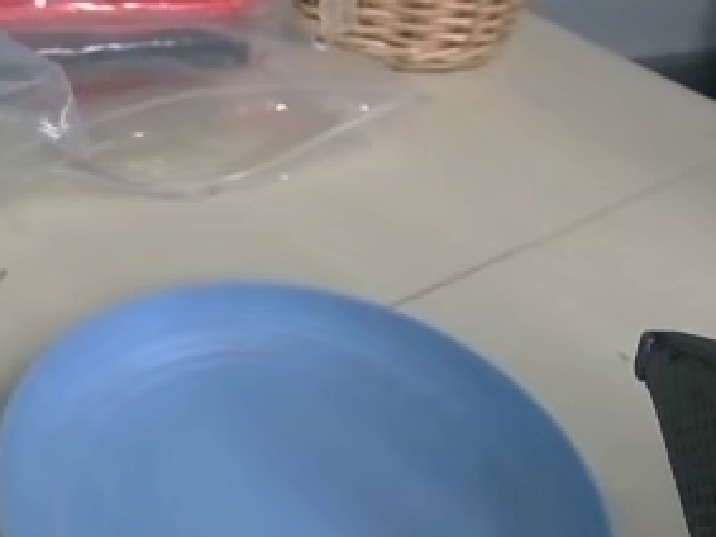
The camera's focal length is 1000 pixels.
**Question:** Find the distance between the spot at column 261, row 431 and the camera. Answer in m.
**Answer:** 0.34 m.

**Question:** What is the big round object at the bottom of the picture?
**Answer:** A blue plate

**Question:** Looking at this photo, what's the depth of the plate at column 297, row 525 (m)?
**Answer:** 0.31 m.

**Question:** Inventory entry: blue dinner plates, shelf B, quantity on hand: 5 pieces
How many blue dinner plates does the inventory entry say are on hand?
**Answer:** The entry lists 5 pieces on hand.

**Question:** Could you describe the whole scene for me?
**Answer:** A large blue plate sits on a pale beige surface with a thin seam line running across it. Behind it are a clear plastic bag with something red and dark in or behind it, and part of a wicker basket. A dark textured piece, probably part of the gripper, pokes in at the right edge.

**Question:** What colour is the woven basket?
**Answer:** Light tan

